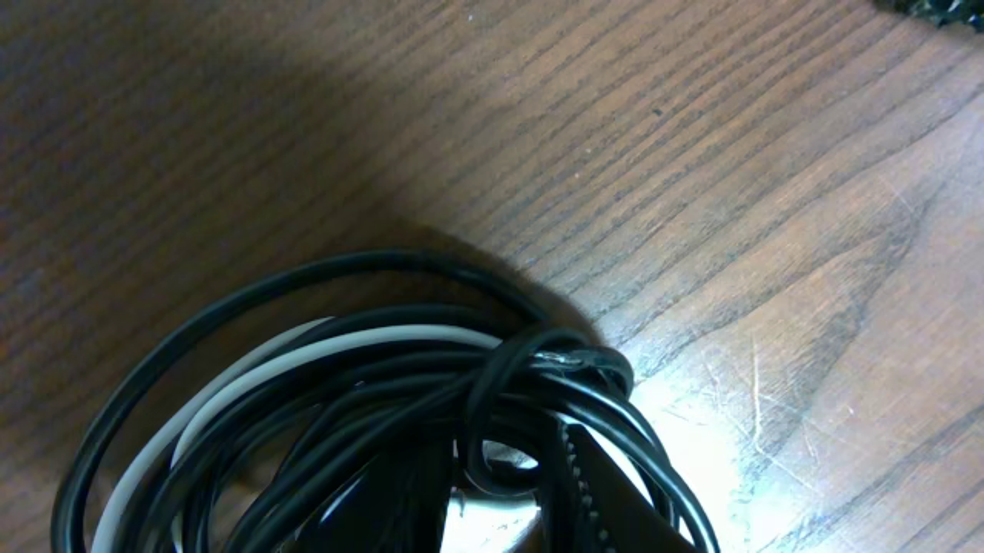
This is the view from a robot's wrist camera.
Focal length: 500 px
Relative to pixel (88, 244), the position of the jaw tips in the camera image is lower.
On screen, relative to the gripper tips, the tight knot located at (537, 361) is higher.
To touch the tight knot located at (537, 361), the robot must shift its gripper 1 centimetre right, 1 centimetre up and 2 centimetres forward.
